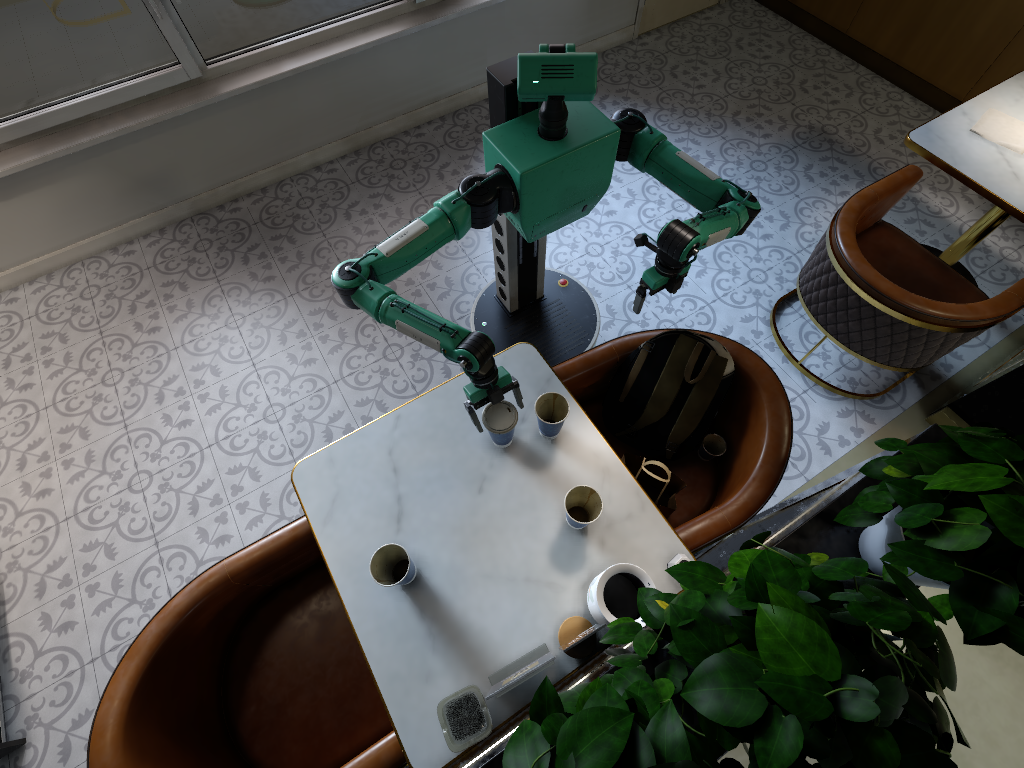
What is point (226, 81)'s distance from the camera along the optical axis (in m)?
2.459

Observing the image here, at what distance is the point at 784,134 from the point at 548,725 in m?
3.577

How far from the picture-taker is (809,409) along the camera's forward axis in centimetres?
219.5

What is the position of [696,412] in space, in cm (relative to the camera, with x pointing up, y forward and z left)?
(-8.7, 148.2, -56.5)

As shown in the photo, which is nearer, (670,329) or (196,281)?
(670,329)

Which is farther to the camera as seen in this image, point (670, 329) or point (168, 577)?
point (168, 577)

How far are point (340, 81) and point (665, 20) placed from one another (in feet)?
8.199

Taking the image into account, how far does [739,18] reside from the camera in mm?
3654

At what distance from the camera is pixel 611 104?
3222 millimetres

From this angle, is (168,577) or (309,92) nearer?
(168,577)

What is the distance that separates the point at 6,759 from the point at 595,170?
2.760m

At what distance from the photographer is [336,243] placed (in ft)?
8.909

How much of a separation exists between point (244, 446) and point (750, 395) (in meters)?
2.063

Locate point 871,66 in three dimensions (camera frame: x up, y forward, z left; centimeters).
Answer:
(217.3, 331.0, -246.0)

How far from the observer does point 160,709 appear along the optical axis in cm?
115.7

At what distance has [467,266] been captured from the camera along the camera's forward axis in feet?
8.591

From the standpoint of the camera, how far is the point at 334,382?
2.313m

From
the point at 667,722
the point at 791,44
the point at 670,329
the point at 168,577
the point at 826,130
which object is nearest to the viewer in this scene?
the point at 667,722

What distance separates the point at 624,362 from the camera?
1.564m

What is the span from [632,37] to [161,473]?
4059 millimetres

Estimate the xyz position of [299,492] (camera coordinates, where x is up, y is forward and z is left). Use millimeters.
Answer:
(-294, 1311, 576)

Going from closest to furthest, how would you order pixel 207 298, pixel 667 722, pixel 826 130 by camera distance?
pixel 667 722 → pixel 207 298 → pixel 826 130

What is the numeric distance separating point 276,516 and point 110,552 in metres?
0.669
